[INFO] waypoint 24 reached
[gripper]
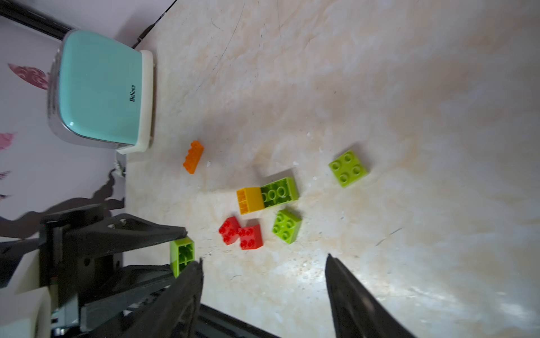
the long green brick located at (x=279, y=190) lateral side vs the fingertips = right
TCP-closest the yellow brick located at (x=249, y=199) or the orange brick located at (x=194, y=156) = yellow brick
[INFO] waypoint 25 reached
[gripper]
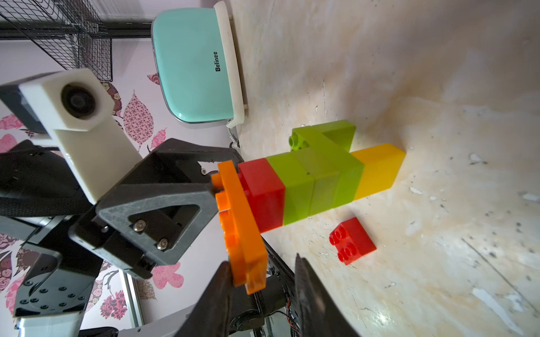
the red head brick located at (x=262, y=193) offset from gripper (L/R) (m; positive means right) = -0.001
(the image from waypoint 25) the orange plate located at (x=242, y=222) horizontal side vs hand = left
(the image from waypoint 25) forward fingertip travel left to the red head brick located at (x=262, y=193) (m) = 0.025
